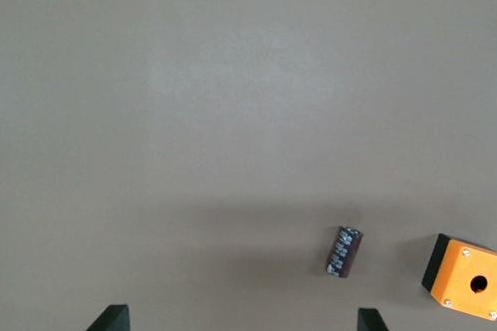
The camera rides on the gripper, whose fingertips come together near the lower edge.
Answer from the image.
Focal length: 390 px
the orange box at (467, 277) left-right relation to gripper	Right
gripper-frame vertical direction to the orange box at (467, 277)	Down
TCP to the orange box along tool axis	28.2 cm
